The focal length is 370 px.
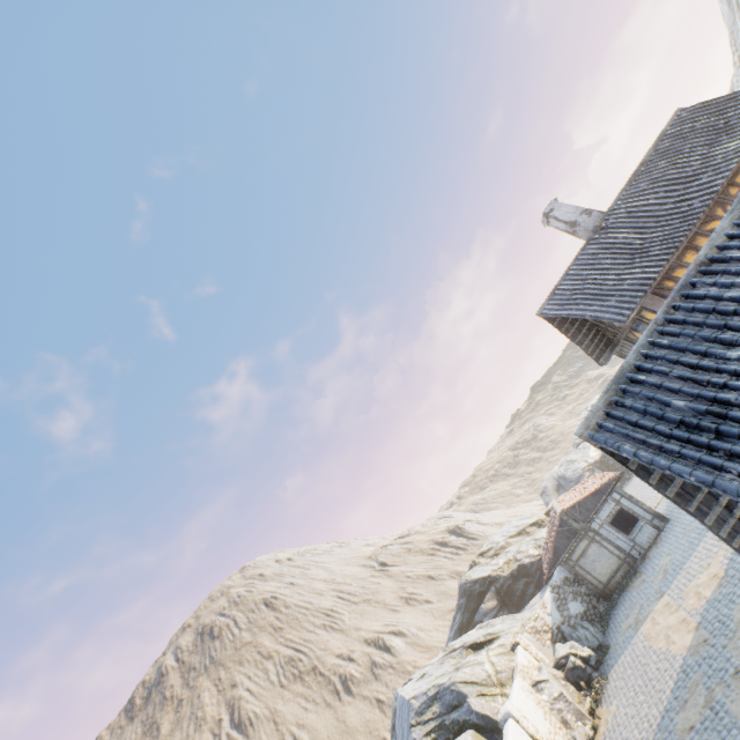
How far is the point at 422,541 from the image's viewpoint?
70.4m

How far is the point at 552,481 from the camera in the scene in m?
45.8

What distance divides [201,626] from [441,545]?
5113cm

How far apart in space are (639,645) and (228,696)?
60.1m

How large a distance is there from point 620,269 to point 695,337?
10651mm

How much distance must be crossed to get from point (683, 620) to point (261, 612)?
70938 mm

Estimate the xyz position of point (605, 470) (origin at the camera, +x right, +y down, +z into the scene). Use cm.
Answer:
(2462, 1047, 3872)

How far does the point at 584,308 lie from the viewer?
13.6m

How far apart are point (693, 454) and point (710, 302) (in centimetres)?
208

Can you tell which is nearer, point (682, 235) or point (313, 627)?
point (682, 235)

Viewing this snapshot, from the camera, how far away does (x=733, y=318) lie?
14.3 feet

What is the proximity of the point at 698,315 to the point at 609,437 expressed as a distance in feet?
6.24

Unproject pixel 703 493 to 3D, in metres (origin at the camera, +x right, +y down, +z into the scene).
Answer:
(4.86, 1.79, 5.39)

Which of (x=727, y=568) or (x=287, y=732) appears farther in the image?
(x=287, y=732)

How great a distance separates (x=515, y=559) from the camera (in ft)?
111

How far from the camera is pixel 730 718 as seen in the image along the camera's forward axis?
9320 millimetres

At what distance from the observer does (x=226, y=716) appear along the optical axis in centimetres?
4959

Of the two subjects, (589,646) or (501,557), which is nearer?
(589,646)

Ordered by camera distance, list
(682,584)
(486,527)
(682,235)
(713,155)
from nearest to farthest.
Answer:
1. (682,235)
2. (713,155)
3. (682,584)
4. (486,527)

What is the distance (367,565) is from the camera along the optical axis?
7225 cm

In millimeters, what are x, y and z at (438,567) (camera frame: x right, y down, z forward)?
(11139, 31919, 59906)

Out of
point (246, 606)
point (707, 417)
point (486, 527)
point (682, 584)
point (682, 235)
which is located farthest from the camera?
point (246, 606)

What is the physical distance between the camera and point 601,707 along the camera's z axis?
14969 millimetres
